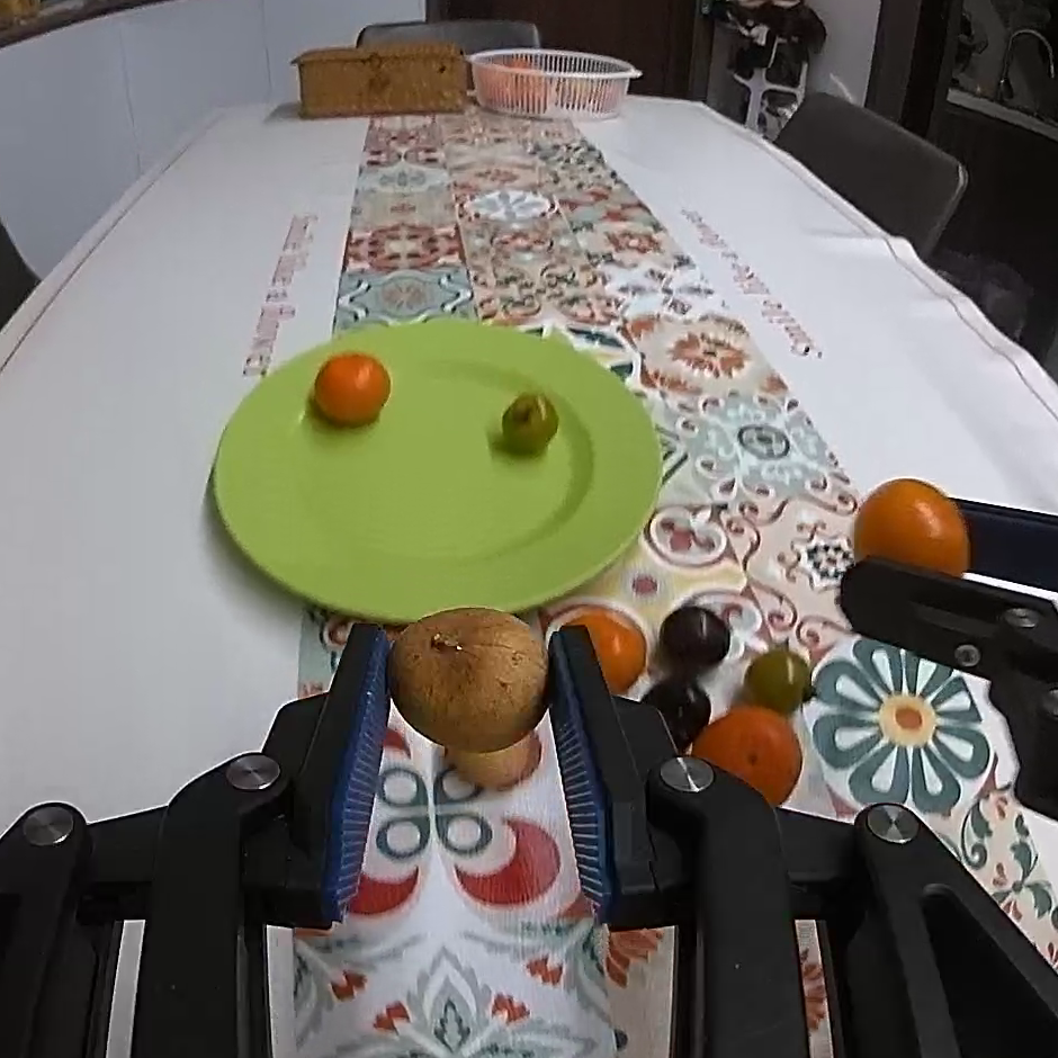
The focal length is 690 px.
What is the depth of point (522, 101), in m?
0.927
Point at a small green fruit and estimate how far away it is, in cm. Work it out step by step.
Location: (530, 421)
Endpoints: (524, 457), (535, 390)
Size in pixels = sqrt((535 - 524)^2 + (457 - 390)^2) = 68 px
Actual size: about 3.4 cm
Depth = focal length * actual size / size in pixels = 690 * 3.4 / 68 = 34.5 cm
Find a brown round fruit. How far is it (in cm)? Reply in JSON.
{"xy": [469, 674], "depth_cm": 10.4}
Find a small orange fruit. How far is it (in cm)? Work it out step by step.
Location: (351, 388)
Endpoints: (312, 390), (391, 390)
Size in pixels = 391 - 312 = 79 px
Actual size: about 4.2 cm
Depth = focal length * actual size / size in pixels = 690 * 4.2 / 79 = 36.7 cm
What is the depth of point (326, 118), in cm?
94.5
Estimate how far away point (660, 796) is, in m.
0.072
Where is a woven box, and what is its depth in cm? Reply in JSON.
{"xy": [378, 77], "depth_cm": 91.4}
